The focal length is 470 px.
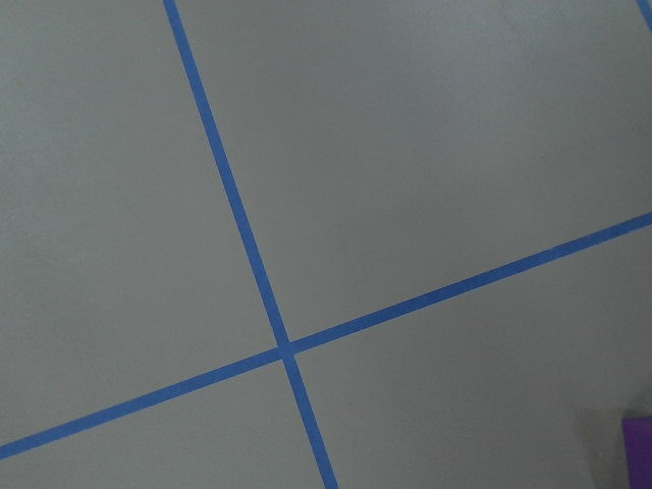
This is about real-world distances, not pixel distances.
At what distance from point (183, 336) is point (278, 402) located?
0.308 ft

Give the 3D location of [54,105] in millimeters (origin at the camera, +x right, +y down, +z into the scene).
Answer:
(-236, -123, 411)

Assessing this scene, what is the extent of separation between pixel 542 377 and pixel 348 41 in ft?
1.077

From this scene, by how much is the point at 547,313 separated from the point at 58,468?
0.413 meters

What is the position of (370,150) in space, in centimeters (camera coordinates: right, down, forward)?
(3.7, -8.3, 40.6)

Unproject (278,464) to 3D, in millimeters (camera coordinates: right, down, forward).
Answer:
(-38, 172, 375)

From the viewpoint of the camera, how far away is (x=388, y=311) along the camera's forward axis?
39.0 centimetres

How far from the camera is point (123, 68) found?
0.415 meters

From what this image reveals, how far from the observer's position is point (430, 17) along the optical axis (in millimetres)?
421

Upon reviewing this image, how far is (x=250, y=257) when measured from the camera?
1.295 feet

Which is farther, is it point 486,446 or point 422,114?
point 422,114

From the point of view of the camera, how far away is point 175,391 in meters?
0.381

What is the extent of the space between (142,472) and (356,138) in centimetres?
32.3

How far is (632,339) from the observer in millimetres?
387

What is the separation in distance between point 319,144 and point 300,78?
0.201 ft

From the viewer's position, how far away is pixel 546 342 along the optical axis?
15.23 inches

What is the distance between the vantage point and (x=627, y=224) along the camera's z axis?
15.69 inches

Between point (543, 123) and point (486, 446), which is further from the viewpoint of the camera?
point (543, 123)

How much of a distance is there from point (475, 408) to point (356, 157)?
228 mm

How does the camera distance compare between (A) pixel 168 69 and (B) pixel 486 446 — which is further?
(A) pixel 168 69

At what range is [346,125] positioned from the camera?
1.340 feet
